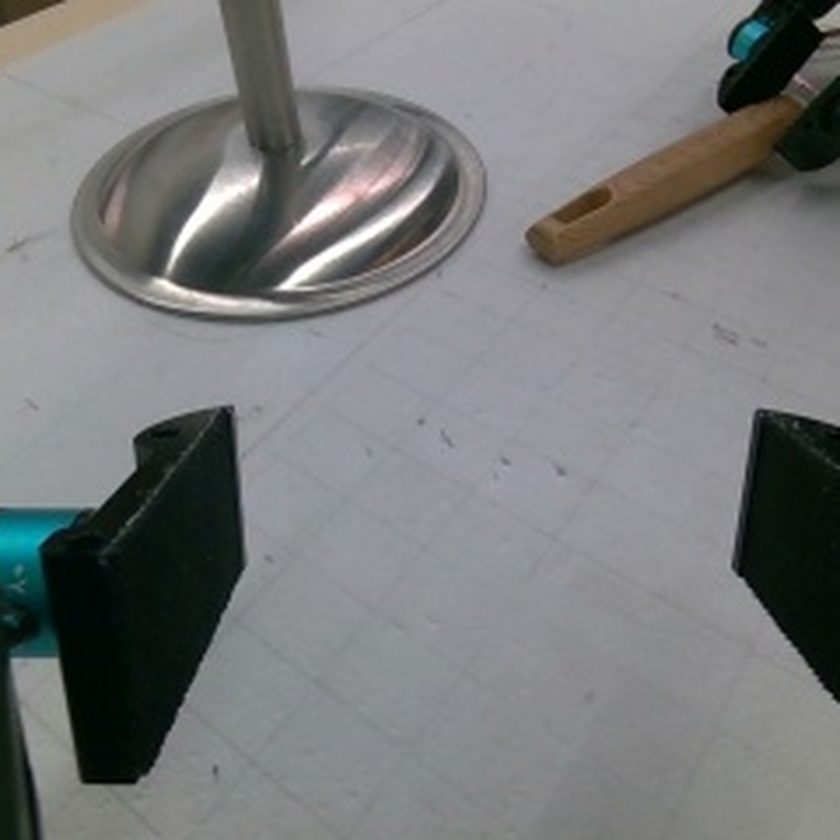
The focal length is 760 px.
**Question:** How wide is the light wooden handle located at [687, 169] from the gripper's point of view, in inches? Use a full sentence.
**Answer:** A grasp on the light wooden handle located at [687, 169] requires a jaw opening of about 0.8 in.

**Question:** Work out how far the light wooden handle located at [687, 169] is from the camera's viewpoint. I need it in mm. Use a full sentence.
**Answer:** Looking through the camera, the light wooden handle located at [687, 169] is about 262 mm away.

